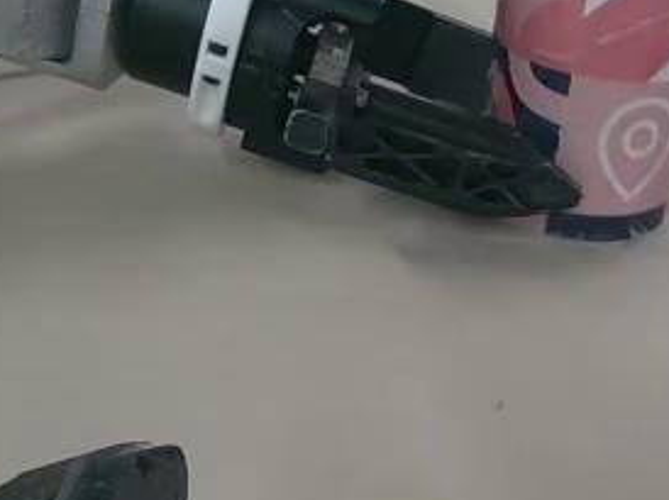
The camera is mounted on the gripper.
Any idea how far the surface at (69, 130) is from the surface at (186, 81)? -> 0.052 meters
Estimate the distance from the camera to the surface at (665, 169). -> 0.288 meters
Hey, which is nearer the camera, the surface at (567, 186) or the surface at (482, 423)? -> the surface at (482, 423)
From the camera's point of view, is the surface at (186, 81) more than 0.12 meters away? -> yes
